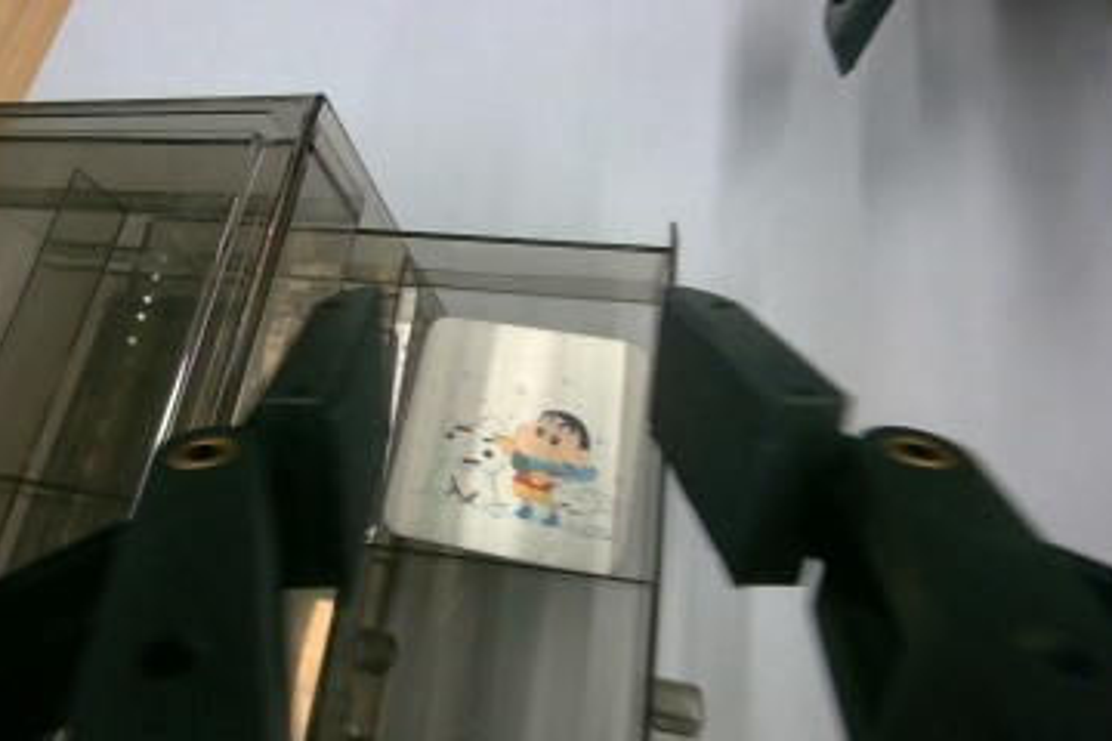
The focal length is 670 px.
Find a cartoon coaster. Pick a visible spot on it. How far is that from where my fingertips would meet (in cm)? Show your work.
Where the fingertips would meet: pixel (535, 382), depth ≈ 11.2 cm
Cartoon coaster: pixel (517, 443), depth ≈ 16.2 cm
Forward = object depth − fingertip depth = 16.2 − 11.2 = 5.0 cm
Right of the fingertips ≈ 0.0 cm
Down from the fingertips ≈ 1.5 cm
Straight-line distance = √(forward² + right² + down²) = √(5.0² + 0.0² + 1.5²) = 5.2 cm
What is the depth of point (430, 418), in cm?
16.7
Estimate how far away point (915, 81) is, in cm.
22.3
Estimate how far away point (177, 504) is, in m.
0.067
